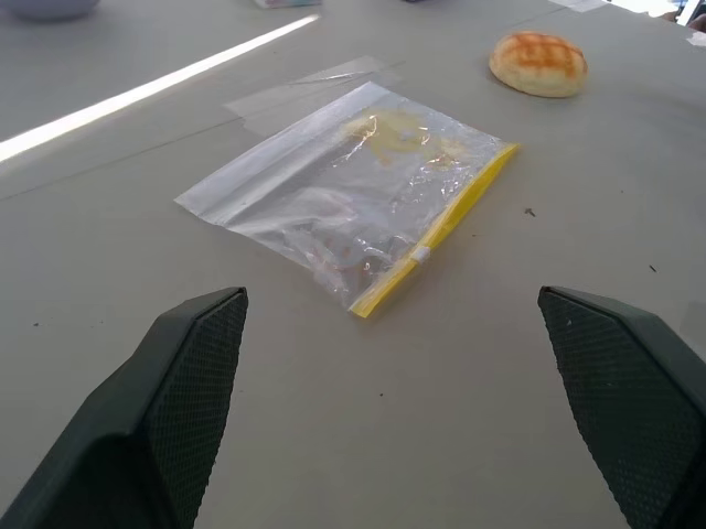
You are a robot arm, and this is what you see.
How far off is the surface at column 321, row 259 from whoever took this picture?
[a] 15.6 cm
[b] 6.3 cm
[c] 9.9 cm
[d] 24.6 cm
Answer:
[d] 24.6 cm
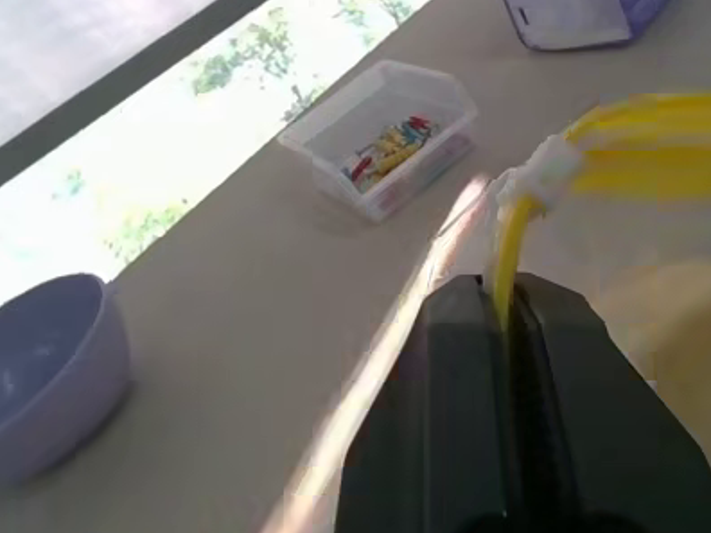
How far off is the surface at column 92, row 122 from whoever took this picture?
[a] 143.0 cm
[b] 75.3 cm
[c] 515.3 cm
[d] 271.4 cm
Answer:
[b] 75.3 cm
